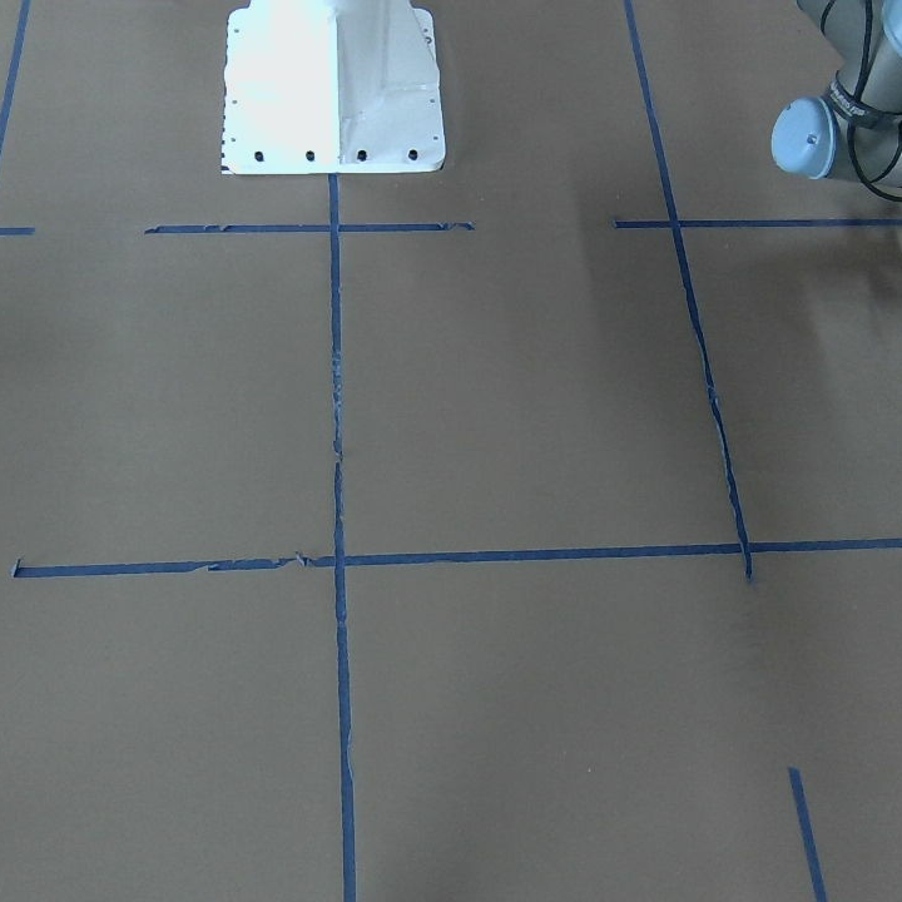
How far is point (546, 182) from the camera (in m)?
1.039
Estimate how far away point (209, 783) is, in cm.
75.2
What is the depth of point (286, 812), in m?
0.746
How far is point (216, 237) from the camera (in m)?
0.981
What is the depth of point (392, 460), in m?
0.884
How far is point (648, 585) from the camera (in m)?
0.841
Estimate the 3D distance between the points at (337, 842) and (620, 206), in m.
0.759
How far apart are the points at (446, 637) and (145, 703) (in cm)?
27.9
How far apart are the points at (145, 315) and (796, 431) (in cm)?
70.8
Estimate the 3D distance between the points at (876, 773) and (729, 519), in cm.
26.0
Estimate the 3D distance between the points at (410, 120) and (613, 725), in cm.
72.8
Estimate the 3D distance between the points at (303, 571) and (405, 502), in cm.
12.1
